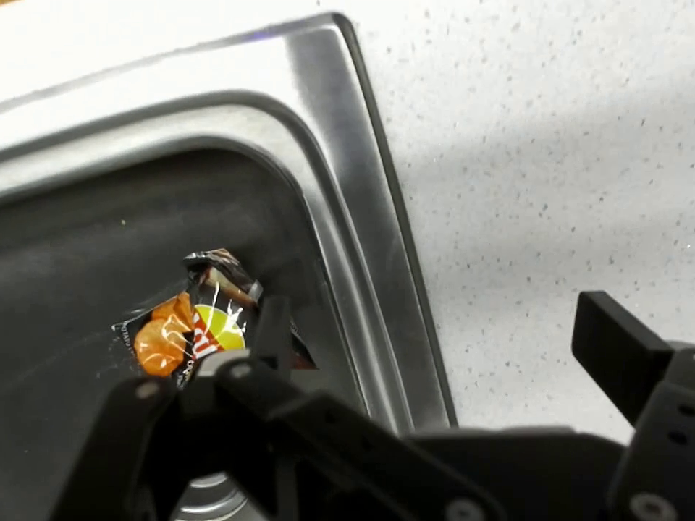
Depth-wise, of the surface at (521, 451) and the surface at (430, 130), the nearer is the surface at (521, 451).
The photo places the white speckled countertop at (552, 166) at a depth of 28.4 centimetres.
The surface at (194, 244) has a depth from the camera of 40.9 centimetres.
Of the pair the surface at (694, 413) and the surface at (358, 226), the one farther out is the surface at (358, 226).
The distance from the camera to the surface at (583, 269) is 30.4 centimetres.
Relative to the camera, the surface at (616, 106) sits at a depth of 27.7 centimetres.
A string stretched from the white speckled countertop at (552, 166) to the surface at (194, 244) would measure 26.3 centimetres.
